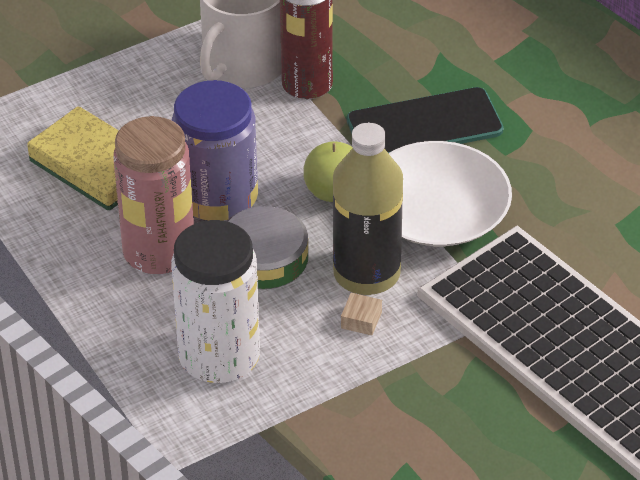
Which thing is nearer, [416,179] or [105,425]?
[105,425]

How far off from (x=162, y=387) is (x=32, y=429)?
515 mm

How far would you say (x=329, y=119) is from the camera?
2.306m

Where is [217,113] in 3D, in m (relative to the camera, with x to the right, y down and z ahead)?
(-0.097, -0.120, 2.131)

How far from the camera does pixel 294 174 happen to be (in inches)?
88.53

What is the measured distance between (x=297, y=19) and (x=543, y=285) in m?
0.374

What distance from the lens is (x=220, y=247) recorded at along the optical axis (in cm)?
197.5

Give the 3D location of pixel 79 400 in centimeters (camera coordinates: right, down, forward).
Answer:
(-15.6, 10.4, 146.0)

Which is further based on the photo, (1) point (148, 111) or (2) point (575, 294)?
(1) point (148, 111)

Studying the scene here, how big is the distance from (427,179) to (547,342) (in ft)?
0.821

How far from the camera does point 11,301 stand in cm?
299.8

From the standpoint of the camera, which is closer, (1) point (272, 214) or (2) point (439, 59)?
(1) point (272, 214)

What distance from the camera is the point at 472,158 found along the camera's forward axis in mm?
2231

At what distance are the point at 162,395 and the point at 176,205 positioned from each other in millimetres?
180

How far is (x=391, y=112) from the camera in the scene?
7.545 ft

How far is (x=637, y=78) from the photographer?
2.347 metres

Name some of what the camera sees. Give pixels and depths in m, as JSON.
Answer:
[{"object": "bottle", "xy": [367, 215], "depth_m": 2.057}, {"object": "keyboard", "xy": [550, 336], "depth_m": 2.072}]

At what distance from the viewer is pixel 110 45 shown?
238.9 cm
